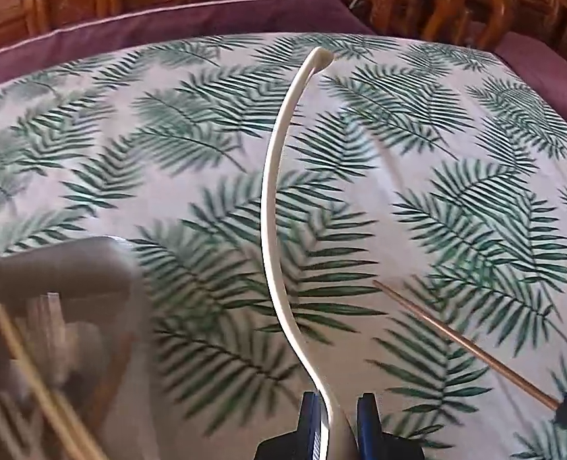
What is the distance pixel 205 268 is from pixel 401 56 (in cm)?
44.6

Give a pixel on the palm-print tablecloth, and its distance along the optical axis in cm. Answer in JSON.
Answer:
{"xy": [472, 199], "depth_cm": 33.5}

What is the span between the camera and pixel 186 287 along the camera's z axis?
256 mm

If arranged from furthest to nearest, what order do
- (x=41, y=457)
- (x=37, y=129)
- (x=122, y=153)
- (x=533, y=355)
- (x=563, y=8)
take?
(x=563, y=8) → (x=37, y=129) → (x=122, y=153) → (x=533, y=355) → (x=41, y=457)

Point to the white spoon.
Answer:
(268, 225)

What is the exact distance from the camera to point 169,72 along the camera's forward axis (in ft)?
1.493

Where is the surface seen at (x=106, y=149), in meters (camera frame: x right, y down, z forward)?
(-0.166, -0.080, 0.351)

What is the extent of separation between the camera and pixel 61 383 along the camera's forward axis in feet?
0.657

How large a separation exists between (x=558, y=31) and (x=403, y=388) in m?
1.560

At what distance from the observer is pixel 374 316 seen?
0.815ft

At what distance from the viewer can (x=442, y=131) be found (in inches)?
15.93

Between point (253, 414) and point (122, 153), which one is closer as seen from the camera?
point (253, 414)

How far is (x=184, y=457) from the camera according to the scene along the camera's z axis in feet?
0.606

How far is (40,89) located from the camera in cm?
44.2

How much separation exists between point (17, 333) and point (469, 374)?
0.912ft

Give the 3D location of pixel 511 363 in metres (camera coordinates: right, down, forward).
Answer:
(0.152, 0.085, 0.228)

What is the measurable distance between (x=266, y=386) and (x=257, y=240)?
0.104 meters

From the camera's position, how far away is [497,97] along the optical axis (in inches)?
19.42

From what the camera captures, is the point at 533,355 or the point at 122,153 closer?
the point at 533,355
